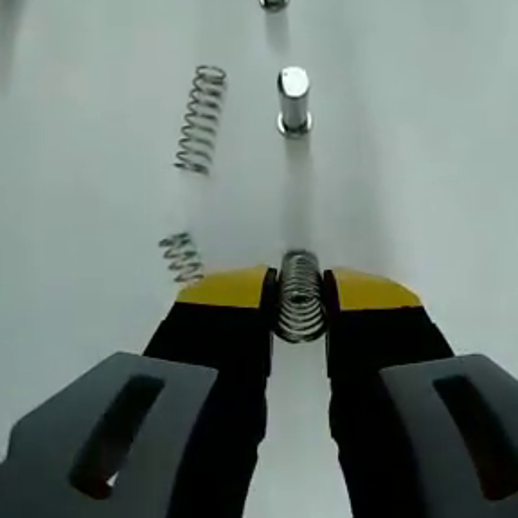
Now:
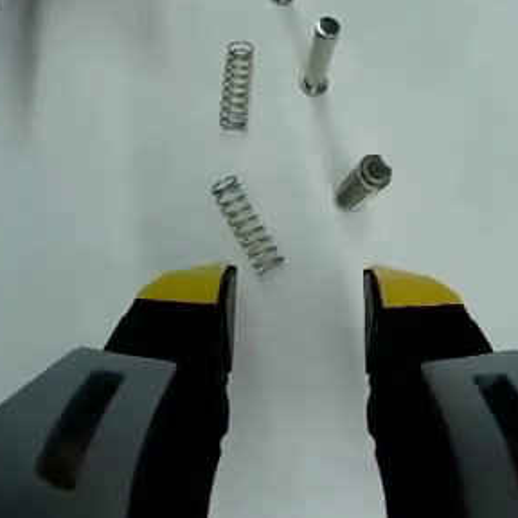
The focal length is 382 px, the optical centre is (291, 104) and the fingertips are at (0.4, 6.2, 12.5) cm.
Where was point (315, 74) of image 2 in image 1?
[294, 117]
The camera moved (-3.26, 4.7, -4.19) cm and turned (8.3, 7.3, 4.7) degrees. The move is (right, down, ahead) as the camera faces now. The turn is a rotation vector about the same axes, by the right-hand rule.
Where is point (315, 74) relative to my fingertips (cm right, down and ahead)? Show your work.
In image 1: (294, 117)
Lens distortion: small
Corrected for the turn = (294, 117) rotated by (-8.3, -7.3, -4.7) degrees = (248, 175)
Parallax in y = 175 - 74 = 101 px
Pixels from centre = 175 - 104 = 71 px
Depth = (focal length · move down - pixels from centre · move ahead) / parallax = (382 · 4.7 - 71 · (-4.19)) / 101 = (1795.4 - (-297.49)) / 101 = 2092.89 / 101 = 20.7 cm
Right of the camera = (x - centre x) · depth / focal length = (315 - 291) · 20.7 / 382 = 1.3 cm
Down from the camera = (y - centre y) · depth / focal length = (74 - 104) · 20.7 / 382 = -1.6 cm
Offset = (right, down, depth) - fingertips = (1.3, -1.6, 20.7) - (0.4, 6.2, 12.5) = (0.9, -7.8, 8.2) cm
Is that point where the fingertips would close? no
